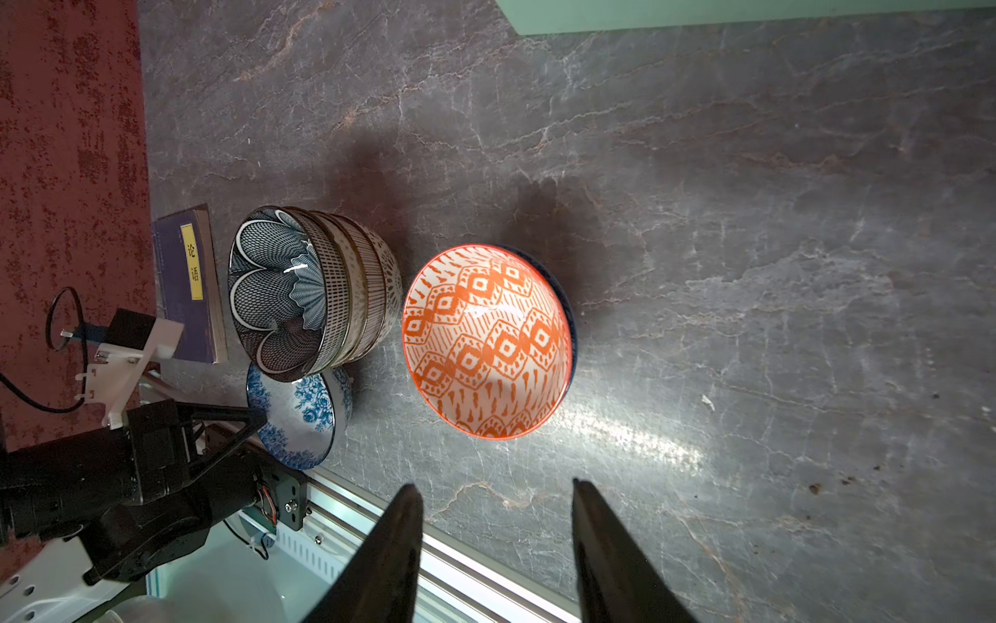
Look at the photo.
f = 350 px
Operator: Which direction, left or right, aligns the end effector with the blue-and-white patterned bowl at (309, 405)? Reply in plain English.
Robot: That's left.
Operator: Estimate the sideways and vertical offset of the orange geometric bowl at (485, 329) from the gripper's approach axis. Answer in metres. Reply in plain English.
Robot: It's 0.006 metres left and 0.047 metres down.
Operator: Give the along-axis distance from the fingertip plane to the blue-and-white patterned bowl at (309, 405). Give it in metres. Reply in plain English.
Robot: About 0.232 metres.
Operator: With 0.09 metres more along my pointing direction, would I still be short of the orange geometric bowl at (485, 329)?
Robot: yes
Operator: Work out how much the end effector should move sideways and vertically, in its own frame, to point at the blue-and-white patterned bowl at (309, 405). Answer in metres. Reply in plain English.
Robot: Move 0.201 metres left and 0.173 metres down.
